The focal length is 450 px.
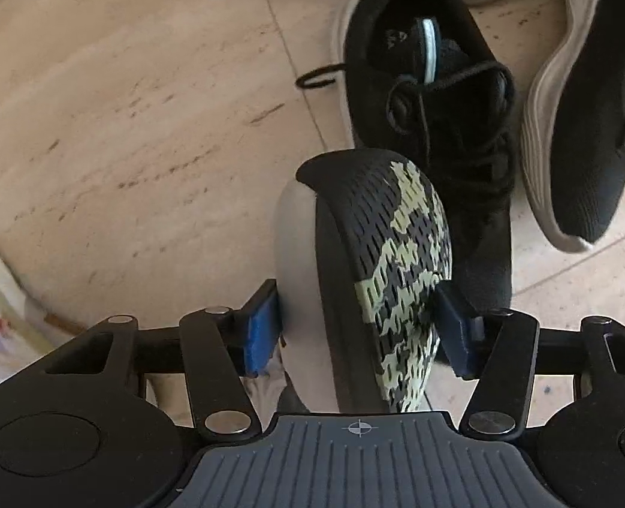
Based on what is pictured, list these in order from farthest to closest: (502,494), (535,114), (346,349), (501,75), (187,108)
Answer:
1. (187,108)
2. (535,114)
3. (501,75)
4. (346,349)
5. (502,494)

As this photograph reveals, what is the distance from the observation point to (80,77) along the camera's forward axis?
0.975ft

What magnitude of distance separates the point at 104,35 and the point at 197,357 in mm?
309

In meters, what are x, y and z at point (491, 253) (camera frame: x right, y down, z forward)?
(0.096, 0.001, 0.229)

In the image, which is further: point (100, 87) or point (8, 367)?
point (100, 87)

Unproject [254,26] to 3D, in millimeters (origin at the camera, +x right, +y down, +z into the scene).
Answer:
(-43, -155, 281)

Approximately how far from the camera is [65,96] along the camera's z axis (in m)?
0.300

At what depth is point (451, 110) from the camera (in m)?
0.189

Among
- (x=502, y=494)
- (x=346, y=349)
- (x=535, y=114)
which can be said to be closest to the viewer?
(x=502, y=494)

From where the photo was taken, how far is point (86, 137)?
30.3 cm

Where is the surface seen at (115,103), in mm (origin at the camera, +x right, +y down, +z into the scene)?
(-149, -106, 297)

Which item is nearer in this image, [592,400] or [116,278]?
[592,400]

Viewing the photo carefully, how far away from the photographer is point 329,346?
0.119 meters

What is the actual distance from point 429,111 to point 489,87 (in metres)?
0.031

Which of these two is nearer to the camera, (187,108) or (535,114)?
(535,114)

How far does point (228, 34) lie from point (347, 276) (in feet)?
0.798

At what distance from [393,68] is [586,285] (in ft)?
0.723

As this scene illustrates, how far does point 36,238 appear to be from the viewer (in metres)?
0.318

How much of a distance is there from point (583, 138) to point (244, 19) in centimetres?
23.5

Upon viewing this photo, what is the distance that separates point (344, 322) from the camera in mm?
114

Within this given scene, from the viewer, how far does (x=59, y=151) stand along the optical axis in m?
0.307

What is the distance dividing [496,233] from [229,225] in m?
0.172

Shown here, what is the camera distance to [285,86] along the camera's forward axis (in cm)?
28.5
